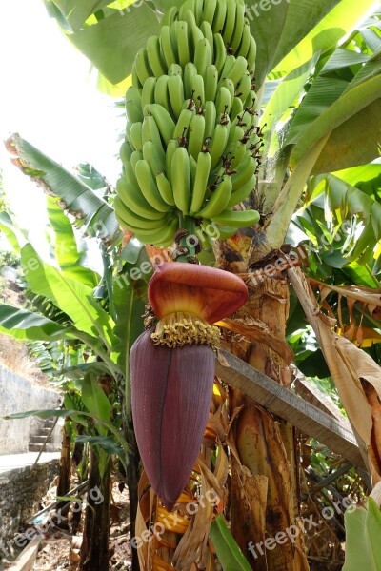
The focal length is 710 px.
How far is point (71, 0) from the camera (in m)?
2.139
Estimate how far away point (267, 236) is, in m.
2.181
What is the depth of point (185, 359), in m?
1.512
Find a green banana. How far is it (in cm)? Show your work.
Pixel: (181, 179)
Edge pixels: (179, 147), (183, 213)
Span in pixels = sqrt((183 - 179)**2 + (213 - 147)**2) = 66 px
True span ~ 15.6 cm
Depth = focal length * true span / span in pixels = 710 * 15.6 / 66 = 167.8 cm
